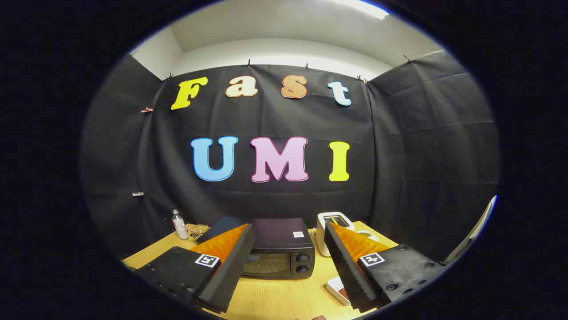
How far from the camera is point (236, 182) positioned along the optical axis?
836 millimetres

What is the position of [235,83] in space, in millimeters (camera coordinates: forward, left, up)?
(862, 388, 695)

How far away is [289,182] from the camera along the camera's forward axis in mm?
886

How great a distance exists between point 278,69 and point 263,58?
0.722 feet

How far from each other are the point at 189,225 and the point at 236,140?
715mm

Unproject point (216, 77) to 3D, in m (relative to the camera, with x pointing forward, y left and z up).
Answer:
(0.835, 0.569, 0.805)

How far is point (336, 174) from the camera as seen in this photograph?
3.091ft

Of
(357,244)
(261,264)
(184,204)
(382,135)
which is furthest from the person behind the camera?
(382,135)

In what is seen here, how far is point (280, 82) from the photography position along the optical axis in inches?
35.97

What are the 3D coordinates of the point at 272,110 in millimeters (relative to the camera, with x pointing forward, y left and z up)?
(891, 103, 419)

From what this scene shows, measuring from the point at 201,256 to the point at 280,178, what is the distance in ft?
2.690

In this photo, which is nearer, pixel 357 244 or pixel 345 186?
pixel 357 244

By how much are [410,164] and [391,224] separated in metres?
0.525

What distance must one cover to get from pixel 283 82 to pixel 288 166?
71.5 cm

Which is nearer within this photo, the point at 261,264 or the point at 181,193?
the point at 261,264

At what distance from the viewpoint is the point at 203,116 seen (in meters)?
0.817

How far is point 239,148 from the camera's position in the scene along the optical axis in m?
0.856

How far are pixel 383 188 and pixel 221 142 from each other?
3.989ft

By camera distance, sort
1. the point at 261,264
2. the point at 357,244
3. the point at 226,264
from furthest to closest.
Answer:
the point at 261,264
the point at 357,244
the point at 226,264

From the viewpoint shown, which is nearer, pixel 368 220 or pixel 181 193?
pixel 181 193

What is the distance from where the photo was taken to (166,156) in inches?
29.07

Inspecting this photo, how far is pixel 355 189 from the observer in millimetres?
962

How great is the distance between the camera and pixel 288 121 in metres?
0.908
